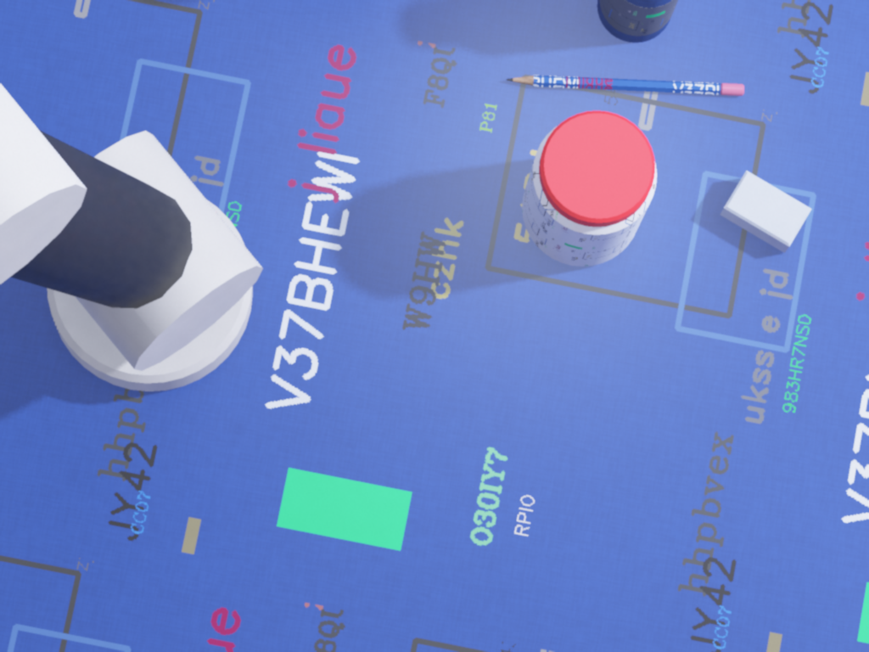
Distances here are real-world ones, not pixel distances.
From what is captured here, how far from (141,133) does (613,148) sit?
269 mm

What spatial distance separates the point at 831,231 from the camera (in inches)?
77.21

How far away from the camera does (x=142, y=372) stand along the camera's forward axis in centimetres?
188.9

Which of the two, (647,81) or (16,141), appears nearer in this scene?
(16,141)

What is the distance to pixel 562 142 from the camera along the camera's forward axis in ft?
6.066

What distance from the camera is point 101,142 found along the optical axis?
1.951 m

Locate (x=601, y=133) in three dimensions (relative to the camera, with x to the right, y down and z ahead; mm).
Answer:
(95, -110, 1851)

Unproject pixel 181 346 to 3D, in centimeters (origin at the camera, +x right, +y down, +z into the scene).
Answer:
(-14.5, 1.2, 185.0)

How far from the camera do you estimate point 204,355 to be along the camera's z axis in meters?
1.893

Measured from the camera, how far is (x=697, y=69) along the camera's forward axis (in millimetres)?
1977

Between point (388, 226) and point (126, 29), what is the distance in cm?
20.0

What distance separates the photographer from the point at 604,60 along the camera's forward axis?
1975mm

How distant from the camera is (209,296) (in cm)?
178.2

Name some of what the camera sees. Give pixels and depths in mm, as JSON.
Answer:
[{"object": "jar", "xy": [589, 188], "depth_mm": 1844}, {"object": "block", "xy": [765, 211], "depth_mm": 1940}]

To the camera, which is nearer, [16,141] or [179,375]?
[16,141]

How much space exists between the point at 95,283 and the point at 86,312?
0.259 m

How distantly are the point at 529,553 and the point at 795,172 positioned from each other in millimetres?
285

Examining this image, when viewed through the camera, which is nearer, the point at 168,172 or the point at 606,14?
the point at 168,172
